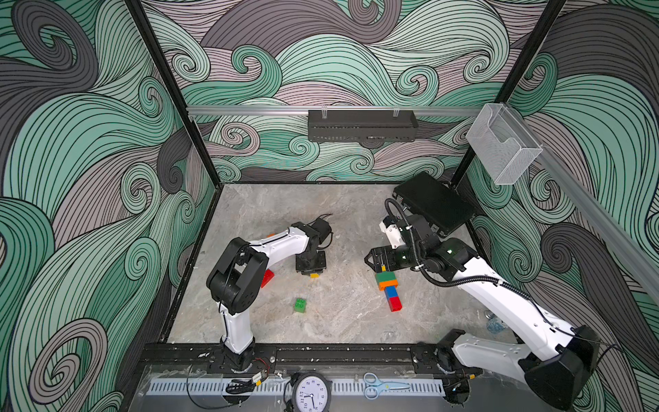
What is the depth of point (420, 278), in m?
0.92
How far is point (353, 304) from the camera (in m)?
0.86
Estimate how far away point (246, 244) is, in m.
0.53
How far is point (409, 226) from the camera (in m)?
0.56
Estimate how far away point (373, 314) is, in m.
0.84
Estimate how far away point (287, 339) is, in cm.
79.2
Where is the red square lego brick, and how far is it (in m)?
(395, 305), 0.833 m
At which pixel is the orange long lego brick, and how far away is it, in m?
(382, 285), 0.882 m
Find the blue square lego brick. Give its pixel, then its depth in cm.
(390, 291), 87.3 cm
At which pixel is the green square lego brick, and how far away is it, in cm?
(300, 304), 82.4 cm
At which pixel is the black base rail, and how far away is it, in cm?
(378, 357), 76.1 cm
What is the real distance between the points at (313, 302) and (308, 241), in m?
0.31
